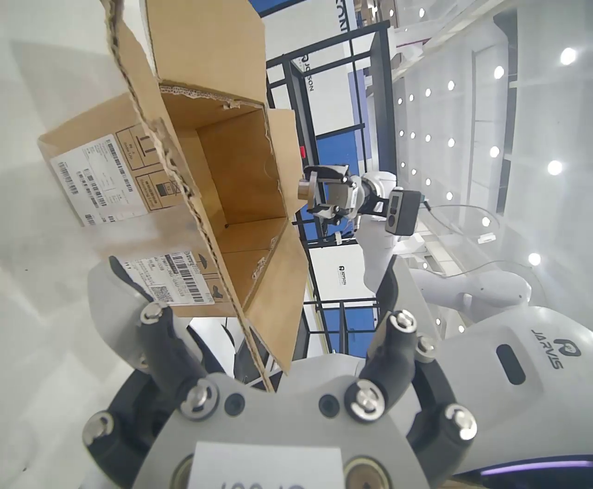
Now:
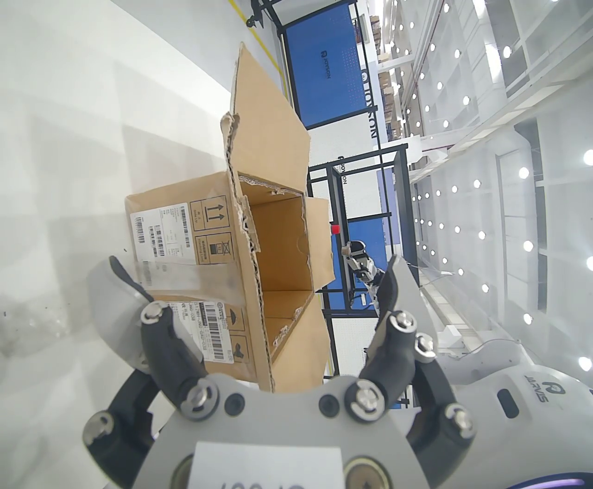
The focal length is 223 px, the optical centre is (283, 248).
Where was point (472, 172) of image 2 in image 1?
[447, 72]
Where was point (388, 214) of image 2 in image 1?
[361, 125]
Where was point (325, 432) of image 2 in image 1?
on the gripper
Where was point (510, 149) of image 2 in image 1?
[487, 44]
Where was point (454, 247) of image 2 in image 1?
[423, 157]
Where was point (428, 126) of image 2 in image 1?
[402, 15]
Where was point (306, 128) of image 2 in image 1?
[260, 14]
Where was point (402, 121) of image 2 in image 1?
[373, 9]
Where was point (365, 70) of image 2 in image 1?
out of view
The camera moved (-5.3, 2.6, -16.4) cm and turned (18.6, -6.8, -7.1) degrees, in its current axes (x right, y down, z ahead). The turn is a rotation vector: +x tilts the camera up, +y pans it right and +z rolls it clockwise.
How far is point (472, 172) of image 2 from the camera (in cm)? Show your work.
Same point in image 1: (447, 72)
Lens distortion: too large to triangulate
Estimated depth ≈ 450.5 cm
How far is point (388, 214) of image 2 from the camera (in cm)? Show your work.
Same point in image 1: (361, 125)
Lens distortion: small
Without the rotation = (361, 125) rotated by (-18.6, 6.8, 7.1) degrees = (392, 215)
Shift in x = 392 − 388 = 4 px, too small to triangulate
Estimated depth ≈ 294.4 cm
